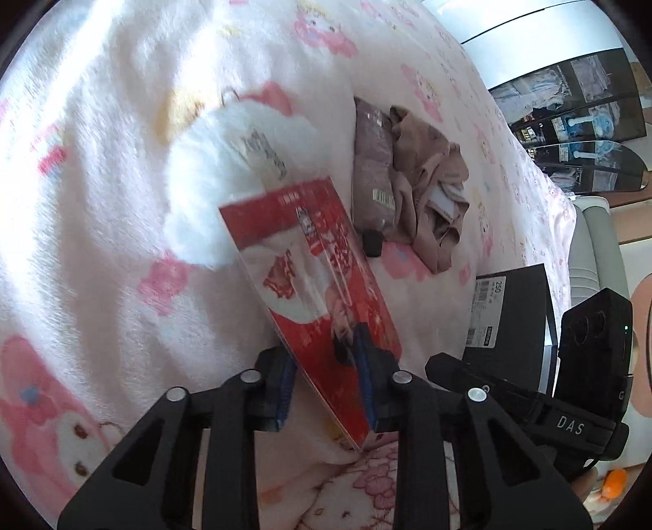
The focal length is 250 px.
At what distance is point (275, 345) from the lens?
0.374ft

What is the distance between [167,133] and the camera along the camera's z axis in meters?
0.086

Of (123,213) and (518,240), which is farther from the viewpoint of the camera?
(518,240)

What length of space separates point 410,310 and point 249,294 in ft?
0.404

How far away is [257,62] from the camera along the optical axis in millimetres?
114

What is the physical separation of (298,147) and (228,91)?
53 millimetres

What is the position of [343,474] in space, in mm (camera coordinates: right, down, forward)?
(13, 142, 126)

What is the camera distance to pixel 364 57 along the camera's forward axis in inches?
7.28

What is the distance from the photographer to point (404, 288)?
18.0 centimetres

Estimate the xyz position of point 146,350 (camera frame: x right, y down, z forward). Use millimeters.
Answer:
(-72, 34, 79)

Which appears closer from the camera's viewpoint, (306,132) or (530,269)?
(306,132)

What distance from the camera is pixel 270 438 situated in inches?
4.01

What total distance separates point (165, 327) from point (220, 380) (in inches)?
1.30

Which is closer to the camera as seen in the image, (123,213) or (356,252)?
(123,213)

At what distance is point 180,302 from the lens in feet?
0.300

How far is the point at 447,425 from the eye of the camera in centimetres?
6.2

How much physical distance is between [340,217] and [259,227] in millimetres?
58

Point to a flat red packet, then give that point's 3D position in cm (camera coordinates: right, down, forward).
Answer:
[327, 293], at (0.1, 1.3, 11.7)

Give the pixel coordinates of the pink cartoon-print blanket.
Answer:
[102, 204]
